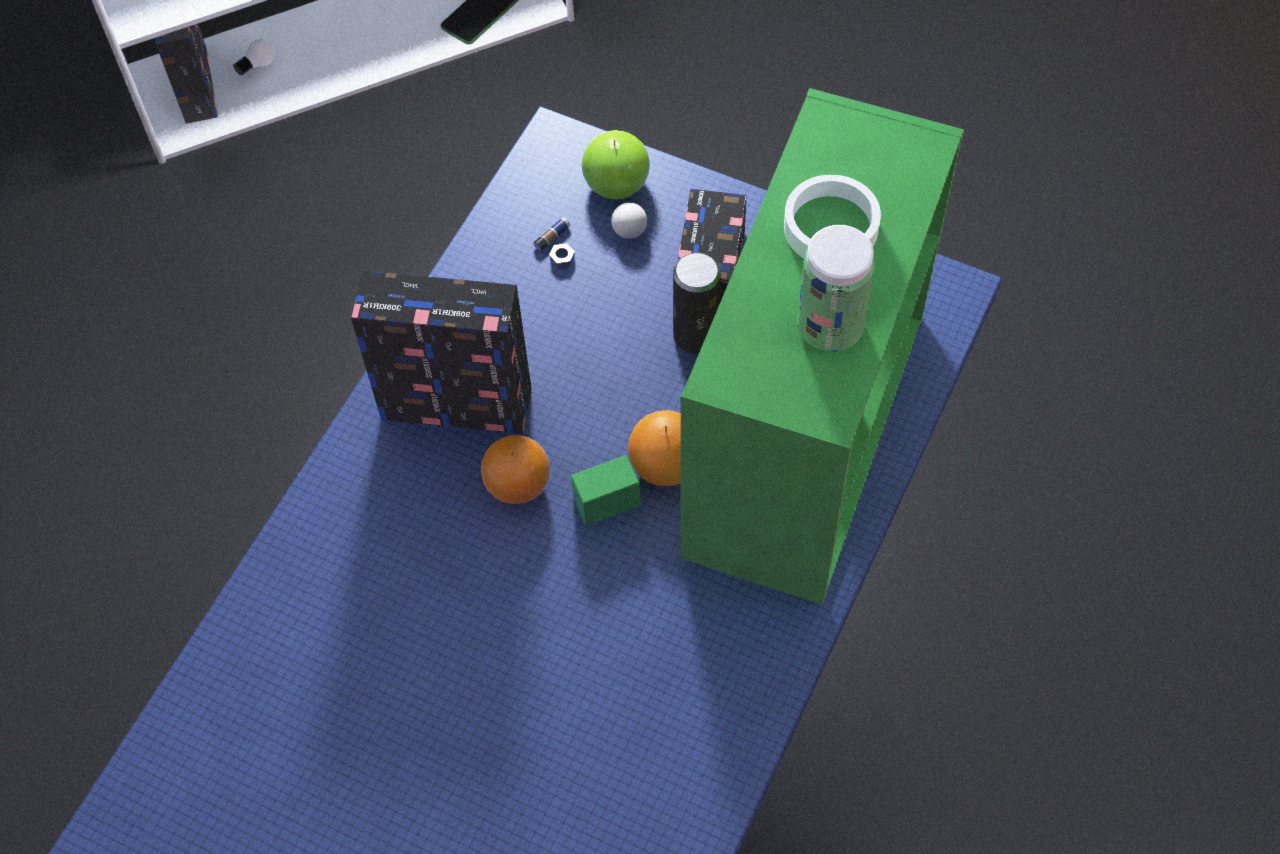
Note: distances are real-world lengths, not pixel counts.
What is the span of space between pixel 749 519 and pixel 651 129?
5.027ft

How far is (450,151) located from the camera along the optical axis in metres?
3.133

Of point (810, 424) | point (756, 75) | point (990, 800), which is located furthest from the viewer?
point (756, 75)

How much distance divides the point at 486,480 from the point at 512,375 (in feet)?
0.396

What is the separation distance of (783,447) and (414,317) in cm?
43.5

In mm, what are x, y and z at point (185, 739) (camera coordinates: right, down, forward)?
(-469, 323, 1802)

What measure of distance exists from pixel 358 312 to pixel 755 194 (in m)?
0.569

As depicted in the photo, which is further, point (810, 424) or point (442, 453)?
point (442, 453)

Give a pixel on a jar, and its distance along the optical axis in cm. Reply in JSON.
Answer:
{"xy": [835, 288], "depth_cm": 152.6}

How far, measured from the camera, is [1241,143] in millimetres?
3106

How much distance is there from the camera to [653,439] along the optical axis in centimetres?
188.2

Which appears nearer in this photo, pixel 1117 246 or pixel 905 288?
pixel 905 288

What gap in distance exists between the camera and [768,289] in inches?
65.07

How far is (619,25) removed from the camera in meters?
3.274

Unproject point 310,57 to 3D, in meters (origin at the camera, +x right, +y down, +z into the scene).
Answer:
(-0.611, -0.685, 3.236)

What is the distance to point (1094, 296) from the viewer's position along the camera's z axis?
9.680ft

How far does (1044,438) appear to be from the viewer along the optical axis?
2.816 meters

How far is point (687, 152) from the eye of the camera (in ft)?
10.240
